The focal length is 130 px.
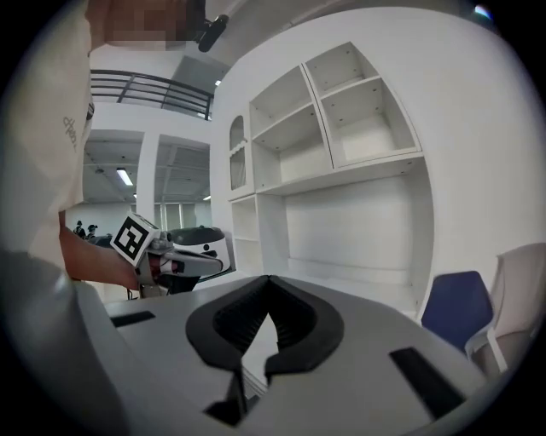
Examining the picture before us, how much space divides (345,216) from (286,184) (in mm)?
345

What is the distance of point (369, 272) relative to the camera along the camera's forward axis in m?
0.502

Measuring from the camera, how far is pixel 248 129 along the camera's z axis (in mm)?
688

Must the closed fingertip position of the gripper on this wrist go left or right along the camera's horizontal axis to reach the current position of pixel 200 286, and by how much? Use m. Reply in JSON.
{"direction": "left", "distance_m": 0.427}

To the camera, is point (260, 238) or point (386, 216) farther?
point (260, 238)

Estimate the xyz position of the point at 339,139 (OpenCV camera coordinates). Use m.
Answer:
(0.325, -0.361, 0.524)

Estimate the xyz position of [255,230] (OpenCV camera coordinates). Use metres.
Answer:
(-0.131, 0.127, 1.008)

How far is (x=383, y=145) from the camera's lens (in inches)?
17.29

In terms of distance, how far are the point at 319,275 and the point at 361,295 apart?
28.3 centimetres

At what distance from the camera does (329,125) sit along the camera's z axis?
1.367 ft

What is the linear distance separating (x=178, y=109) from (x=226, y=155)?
1.962 meters

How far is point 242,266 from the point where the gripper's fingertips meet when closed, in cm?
86.8

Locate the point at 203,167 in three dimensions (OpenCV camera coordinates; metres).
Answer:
(-1.676, -1.154, 2.834)

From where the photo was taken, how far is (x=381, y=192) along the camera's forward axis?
47.3cm

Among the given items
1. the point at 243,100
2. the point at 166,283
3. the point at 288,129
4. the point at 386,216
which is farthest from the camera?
the point at 243,100

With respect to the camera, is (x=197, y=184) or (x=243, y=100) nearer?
(x=243, y=100)

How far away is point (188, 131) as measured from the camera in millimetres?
1542

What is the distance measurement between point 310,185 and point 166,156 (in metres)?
2.744

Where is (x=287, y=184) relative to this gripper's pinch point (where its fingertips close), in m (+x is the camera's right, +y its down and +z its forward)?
(0.075, -0.182, 0.436)

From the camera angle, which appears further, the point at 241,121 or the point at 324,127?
the point at 241,121

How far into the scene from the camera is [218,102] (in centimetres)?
163.6

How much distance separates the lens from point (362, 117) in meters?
0.469

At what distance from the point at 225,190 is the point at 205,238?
0.633m

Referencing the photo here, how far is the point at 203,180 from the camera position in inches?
148.15

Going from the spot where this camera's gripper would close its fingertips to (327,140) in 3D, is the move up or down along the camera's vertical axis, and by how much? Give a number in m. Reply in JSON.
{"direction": "up", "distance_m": 0.320}

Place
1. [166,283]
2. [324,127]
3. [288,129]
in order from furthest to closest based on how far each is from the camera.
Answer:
[288,129], [324,127], [166,283]

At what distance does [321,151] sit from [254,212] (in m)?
0.648
